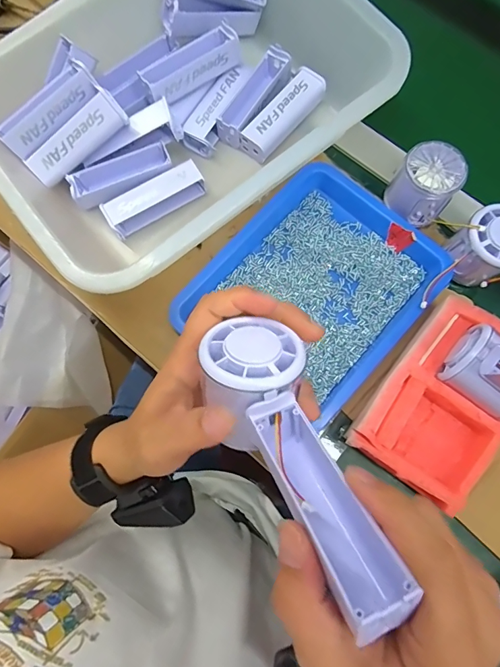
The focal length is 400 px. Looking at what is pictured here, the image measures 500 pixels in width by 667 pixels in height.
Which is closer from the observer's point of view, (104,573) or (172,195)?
(104,573)

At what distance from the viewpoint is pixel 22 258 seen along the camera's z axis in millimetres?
671

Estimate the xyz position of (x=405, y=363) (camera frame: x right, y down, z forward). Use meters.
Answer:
(0.127, 0.025, 0.329)

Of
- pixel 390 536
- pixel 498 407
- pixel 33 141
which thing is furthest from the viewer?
pixel 33 141

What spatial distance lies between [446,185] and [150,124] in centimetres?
28.3

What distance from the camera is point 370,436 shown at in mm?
317

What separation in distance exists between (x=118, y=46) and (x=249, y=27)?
140 millimetres

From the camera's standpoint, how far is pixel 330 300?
0.384 meters

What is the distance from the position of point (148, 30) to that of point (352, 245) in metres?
0.311

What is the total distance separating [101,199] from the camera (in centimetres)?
39.7

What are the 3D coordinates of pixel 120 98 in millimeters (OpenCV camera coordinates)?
(-131, -238, 408)

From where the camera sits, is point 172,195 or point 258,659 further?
point 172,195

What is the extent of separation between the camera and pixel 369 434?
31.7 cm

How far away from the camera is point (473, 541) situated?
335mm

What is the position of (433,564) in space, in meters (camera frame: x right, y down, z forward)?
(0.063, 0.079, 0.139)

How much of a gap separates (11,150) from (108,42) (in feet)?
0.486

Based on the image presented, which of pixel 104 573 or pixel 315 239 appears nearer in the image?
pixel 104 573

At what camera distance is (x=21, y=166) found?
14.95 inches

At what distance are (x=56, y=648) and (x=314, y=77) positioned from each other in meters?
0.495

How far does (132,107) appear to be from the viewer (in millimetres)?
403

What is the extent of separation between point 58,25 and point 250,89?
0.613 feet

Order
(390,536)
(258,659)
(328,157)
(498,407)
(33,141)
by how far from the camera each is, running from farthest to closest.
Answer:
(328,157) > (33,141) > (498,407) > (258,659) > (390,536)

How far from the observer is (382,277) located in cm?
38.2
